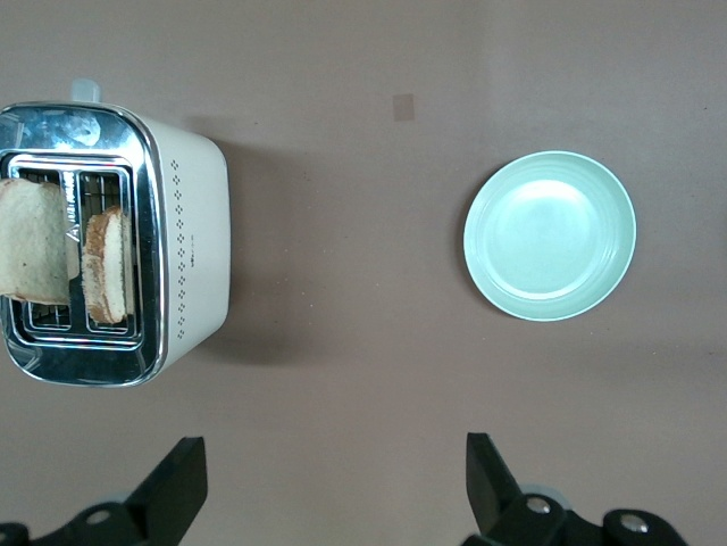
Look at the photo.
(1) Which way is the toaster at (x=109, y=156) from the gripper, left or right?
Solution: Left.
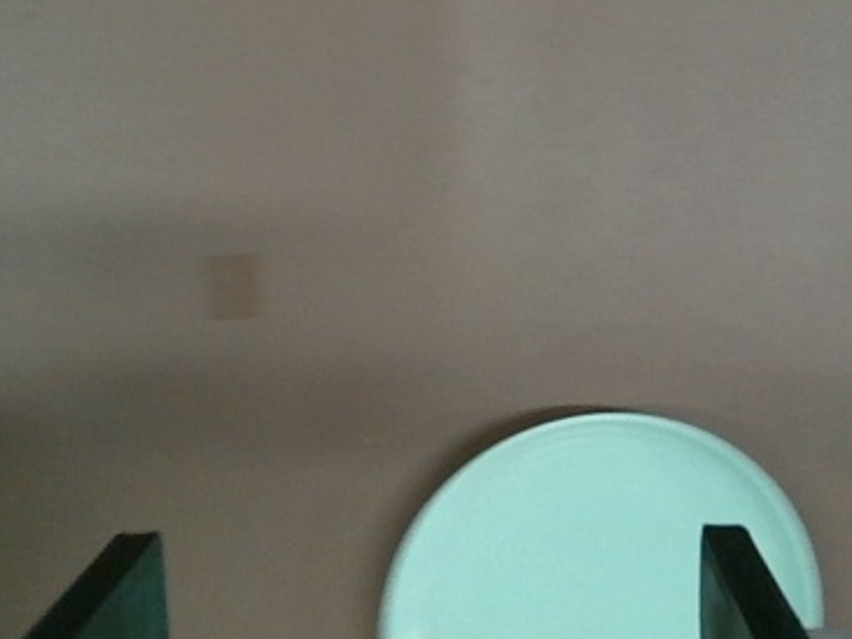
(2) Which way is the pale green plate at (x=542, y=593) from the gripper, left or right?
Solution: Right.
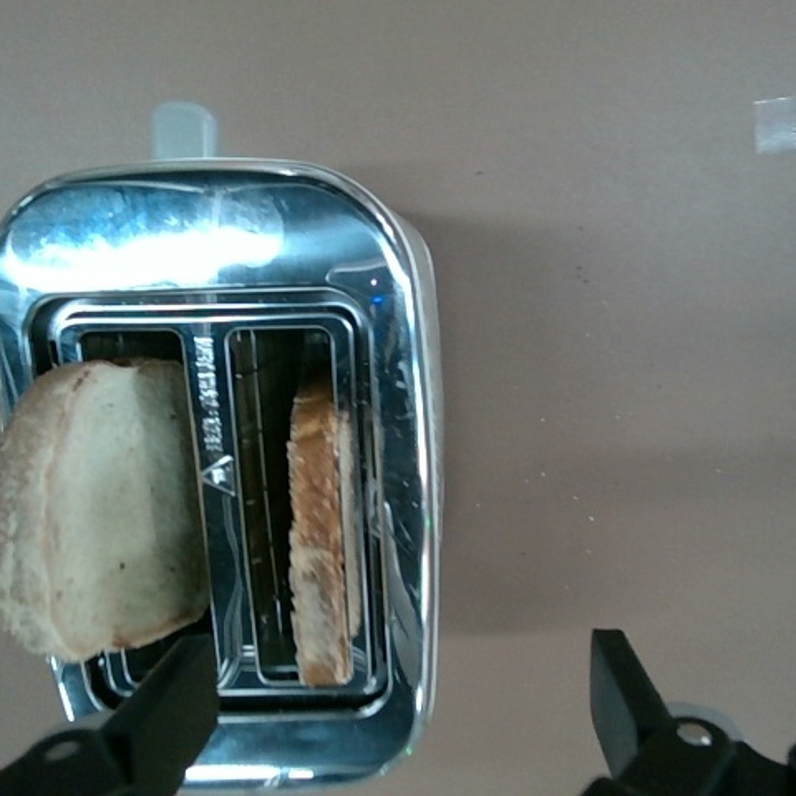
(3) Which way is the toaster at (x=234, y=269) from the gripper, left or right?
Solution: Left.
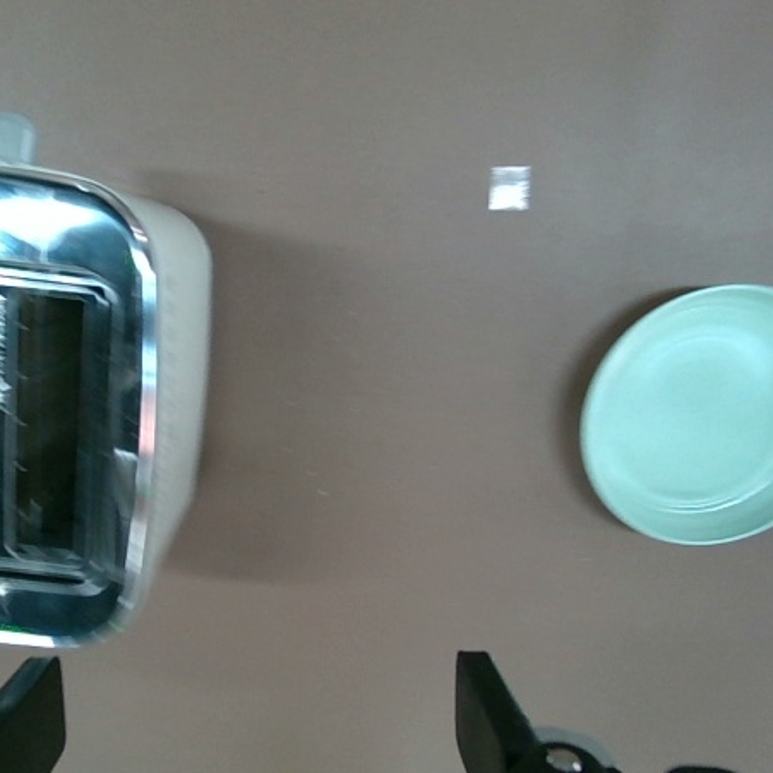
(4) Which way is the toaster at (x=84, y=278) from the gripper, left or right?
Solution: Left.
